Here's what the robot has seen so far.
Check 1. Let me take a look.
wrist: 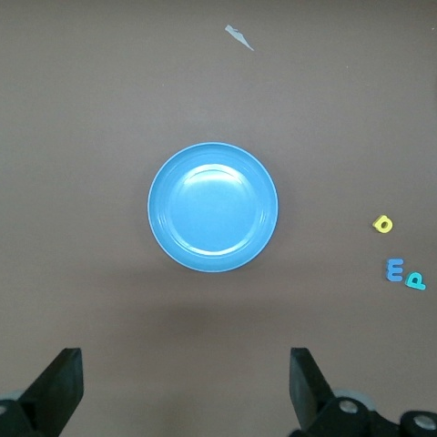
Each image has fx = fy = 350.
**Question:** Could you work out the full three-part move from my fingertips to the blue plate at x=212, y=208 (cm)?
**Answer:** 1.4 centimetres to the right, then 4.9 centimetres up, then 39.7 centimetres forward

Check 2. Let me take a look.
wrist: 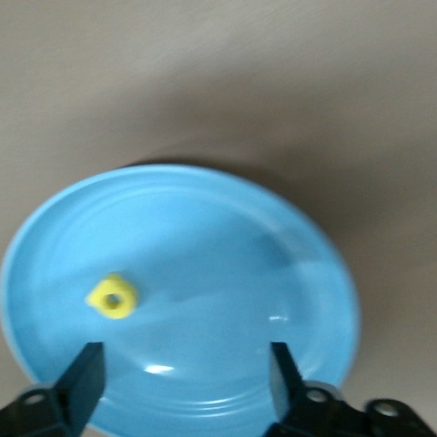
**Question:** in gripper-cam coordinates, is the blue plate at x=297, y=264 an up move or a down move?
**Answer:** up

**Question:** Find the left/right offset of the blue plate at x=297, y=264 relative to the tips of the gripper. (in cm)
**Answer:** 5.8 centimetres to the right

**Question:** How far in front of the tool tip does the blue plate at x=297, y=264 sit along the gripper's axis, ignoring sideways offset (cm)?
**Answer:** 2.9 centimetres

